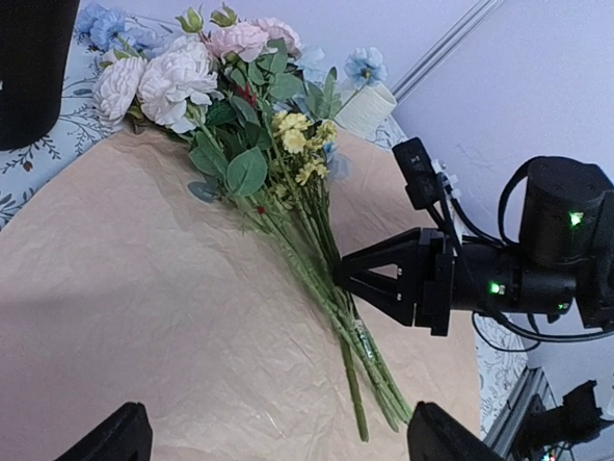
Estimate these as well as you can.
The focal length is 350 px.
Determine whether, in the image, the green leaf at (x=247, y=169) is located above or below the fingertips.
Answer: above
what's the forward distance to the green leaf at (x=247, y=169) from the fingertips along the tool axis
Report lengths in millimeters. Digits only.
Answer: 213
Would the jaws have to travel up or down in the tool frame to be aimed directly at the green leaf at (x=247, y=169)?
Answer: up
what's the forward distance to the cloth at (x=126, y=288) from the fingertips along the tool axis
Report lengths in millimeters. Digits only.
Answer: 128
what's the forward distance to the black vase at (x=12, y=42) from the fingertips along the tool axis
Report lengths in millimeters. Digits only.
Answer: 124
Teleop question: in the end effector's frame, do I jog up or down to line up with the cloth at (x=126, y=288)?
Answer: down
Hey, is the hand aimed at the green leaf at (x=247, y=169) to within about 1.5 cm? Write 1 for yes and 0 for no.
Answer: 0
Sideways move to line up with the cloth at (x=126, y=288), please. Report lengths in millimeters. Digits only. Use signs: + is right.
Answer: -104
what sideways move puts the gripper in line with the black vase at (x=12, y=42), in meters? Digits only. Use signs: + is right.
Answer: -0.163
